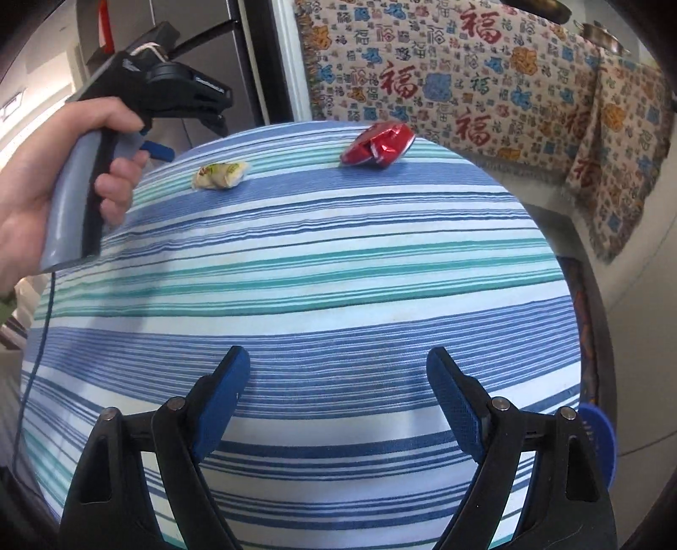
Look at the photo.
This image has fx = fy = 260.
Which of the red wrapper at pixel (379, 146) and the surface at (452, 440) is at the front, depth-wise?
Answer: The nearer one is the surface at (452, 440).
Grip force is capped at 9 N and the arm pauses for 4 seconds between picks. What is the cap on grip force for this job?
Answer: The grip force is capped at 9 N.
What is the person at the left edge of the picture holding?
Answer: A dark handheld gripper device
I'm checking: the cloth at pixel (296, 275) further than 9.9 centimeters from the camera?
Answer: Yes.
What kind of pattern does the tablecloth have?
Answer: It has blue, green and white stripes.
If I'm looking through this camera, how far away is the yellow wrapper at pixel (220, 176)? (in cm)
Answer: 25.8 centimeters from the camera.
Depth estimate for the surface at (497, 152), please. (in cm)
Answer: The surface at (497, 152) sits about 68.8 centimeters away.
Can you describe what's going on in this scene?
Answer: Two crumpled pieces of packaging lie on a round table covered with a cloth, with gripper jaws reaching in from the bottom of the view. On the left, a hand holds a dark handheld device with a cable. Behind the table are a patterned fabric hanging and a dark grey cabinet or appliance.
